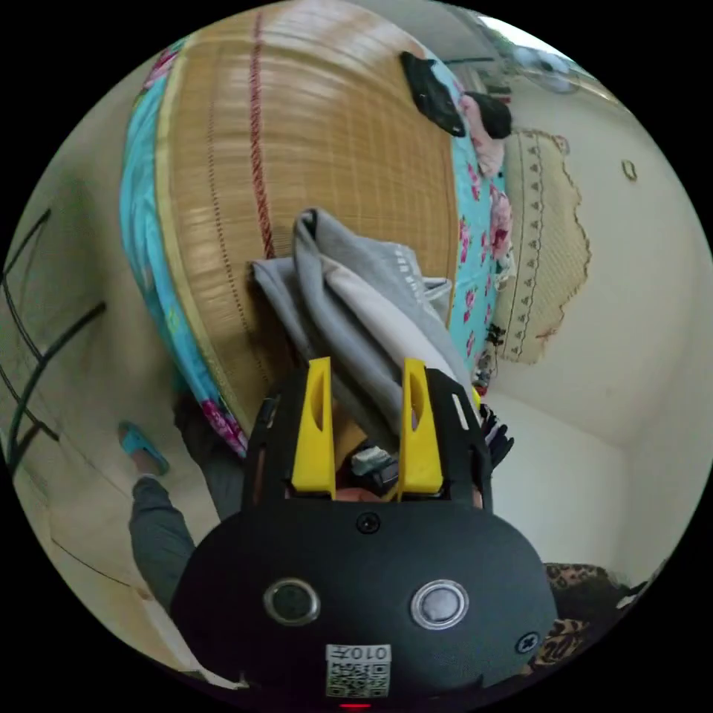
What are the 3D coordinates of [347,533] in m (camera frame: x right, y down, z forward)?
(-0.003, 0.044, 0.045)

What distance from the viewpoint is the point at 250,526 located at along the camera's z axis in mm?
44

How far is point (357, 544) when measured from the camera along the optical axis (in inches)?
1.66

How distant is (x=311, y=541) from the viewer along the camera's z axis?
42 mm

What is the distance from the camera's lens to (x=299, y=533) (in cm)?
4.4

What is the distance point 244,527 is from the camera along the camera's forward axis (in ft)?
0.144

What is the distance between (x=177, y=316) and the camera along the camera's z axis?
0.190 metres

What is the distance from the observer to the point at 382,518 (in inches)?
1.88

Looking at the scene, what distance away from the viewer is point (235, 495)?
362mm

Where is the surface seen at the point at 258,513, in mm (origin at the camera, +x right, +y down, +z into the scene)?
(-30, 44, 48)

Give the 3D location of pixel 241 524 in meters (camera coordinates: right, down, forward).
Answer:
(-0.035, 0.047, 0.045)

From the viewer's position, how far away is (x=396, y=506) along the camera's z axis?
0.165 ft
